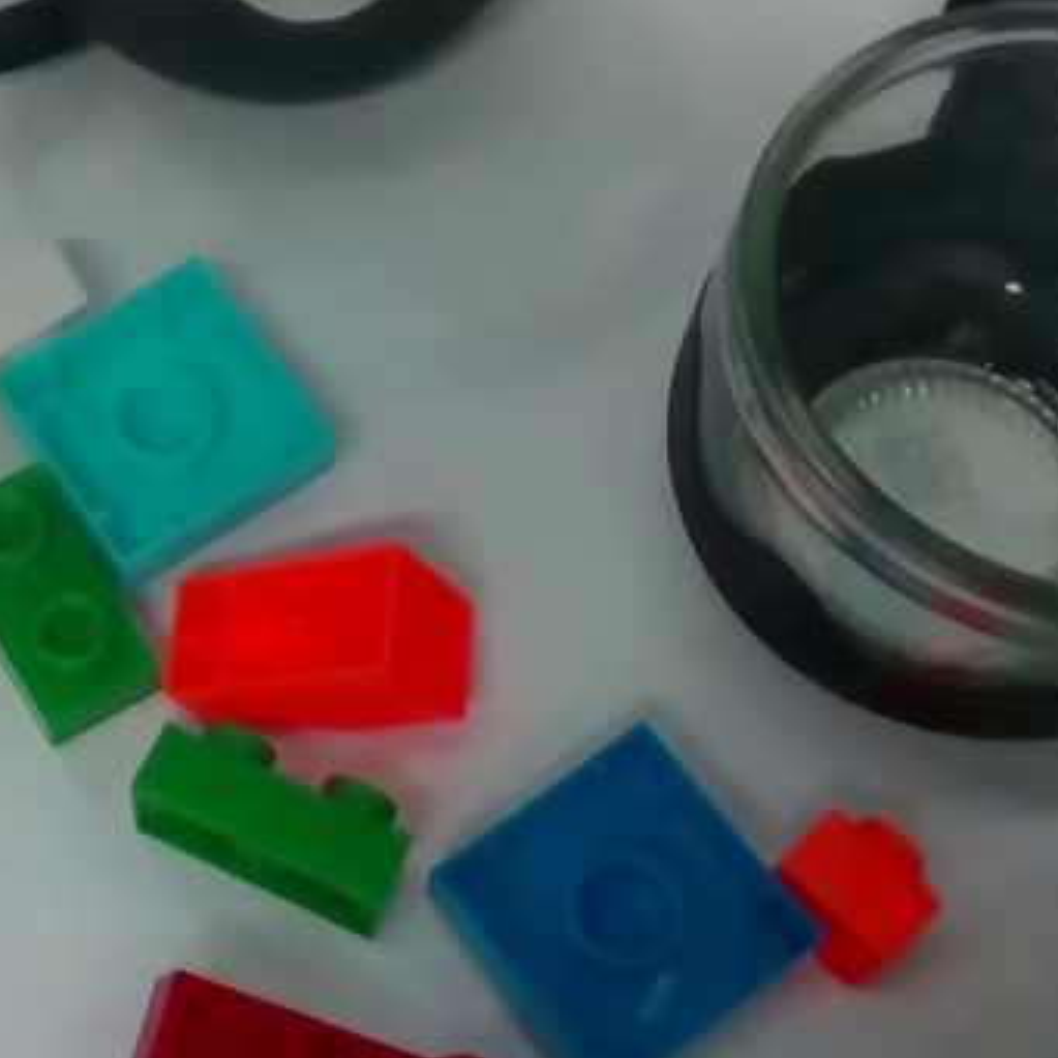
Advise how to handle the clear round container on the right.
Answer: Grip it gently but securely around its sides, keeping it upright, as it may be breakable.
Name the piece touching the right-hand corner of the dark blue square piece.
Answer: a small red block
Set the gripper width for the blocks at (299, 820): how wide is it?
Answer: Approx. 13 mm
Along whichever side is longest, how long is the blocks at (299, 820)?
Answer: Approx. 32 mm
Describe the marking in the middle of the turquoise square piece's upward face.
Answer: concentric circles
